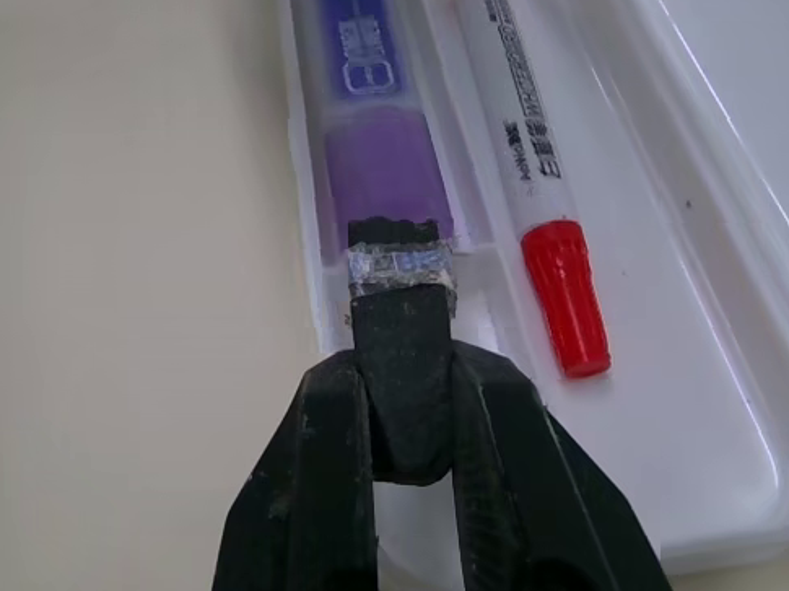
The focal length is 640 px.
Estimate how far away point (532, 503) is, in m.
0.064
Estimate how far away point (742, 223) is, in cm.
14.9
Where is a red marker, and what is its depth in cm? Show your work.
Location: (545, 218)
Endpoints: (502, 172), (558, 156)
Span in pixels = sqrt((558 - 502)^2 + (172 - 156)^2) = 58 px
Physical span: about 1.4 cm
Distance = focal length * physical span / span in pixels = 640 * 1.4 / 58 = 15.4 cm
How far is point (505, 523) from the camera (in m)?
0.064
